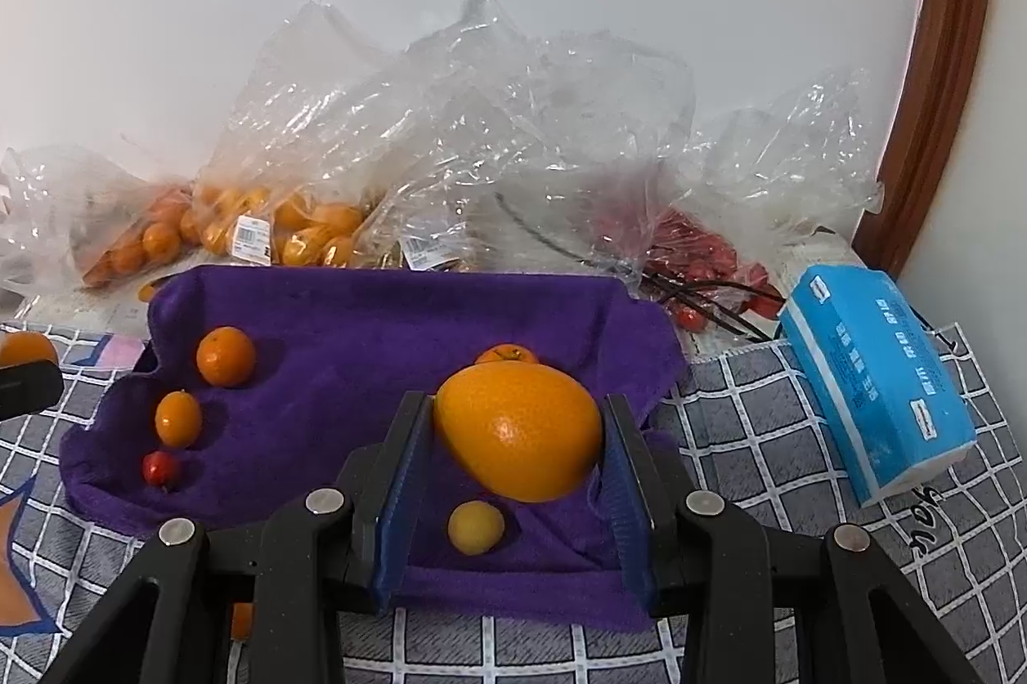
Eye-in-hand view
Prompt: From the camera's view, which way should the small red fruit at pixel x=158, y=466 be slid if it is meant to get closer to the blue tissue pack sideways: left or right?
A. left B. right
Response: B.

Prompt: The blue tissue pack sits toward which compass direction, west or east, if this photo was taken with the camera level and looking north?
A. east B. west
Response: A.

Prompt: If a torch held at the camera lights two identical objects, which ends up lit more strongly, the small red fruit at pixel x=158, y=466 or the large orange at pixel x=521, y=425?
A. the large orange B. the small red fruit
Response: A.

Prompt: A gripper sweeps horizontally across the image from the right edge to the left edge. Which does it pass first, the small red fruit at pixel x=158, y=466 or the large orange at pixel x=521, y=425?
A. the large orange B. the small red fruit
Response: A.

